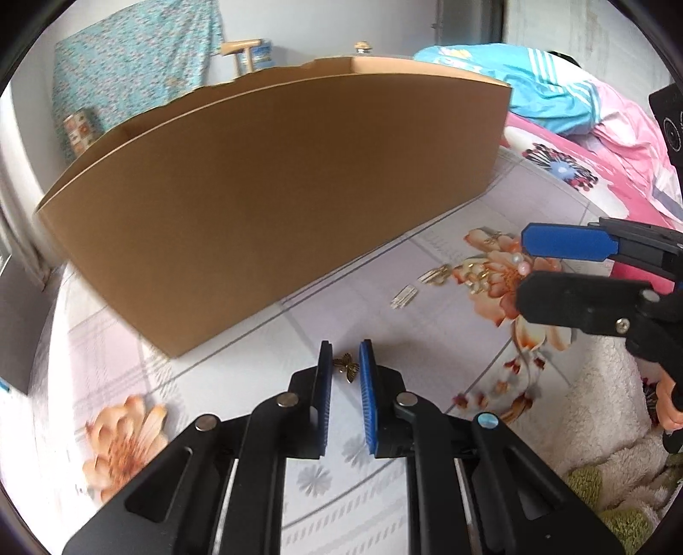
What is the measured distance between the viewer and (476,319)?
13.8 cm

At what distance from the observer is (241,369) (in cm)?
12.6

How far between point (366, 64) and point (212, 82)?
6.067ft

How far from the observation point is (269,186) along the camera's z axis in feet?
0.314

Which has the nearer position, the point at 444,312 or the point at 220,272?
the point at 220,272

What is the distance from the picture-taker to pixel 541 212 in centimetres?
19.4

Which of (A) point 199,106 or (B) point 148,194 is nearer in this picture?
(B) point 148,194

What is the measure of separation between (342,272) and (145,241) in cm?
11.4

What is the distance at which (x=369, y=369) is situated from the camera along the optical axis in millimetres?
95

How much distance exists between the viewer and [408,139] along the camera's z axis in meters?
0.118

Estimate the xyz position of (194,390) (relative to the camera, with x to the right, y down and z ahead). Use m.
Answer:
(-0.079, 0.056, 0.118)

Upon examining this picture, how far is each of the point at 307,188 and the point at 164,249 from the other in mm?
65

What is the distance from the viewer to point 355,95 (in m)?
0.084

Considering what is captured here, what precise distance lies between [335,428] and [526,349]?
0.116 m

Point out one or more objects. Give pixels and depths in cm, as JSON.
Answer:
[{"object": "small gold butterfly-shaped charm", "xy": [347, 367], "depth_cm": 12.5}, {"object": "large open brown cardboard box", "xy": [273, 188], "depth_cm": 9.8}, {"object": "flower-printed tablecloth", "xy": [214, 384], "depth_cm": 12.1}]

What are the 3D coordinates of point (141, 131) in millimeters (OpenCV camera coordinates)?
(-203, -158, 172)

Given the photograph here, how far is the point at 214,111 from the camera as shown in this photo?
0.062 metres

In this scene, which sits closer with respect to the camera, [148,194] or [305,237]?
[148,194]
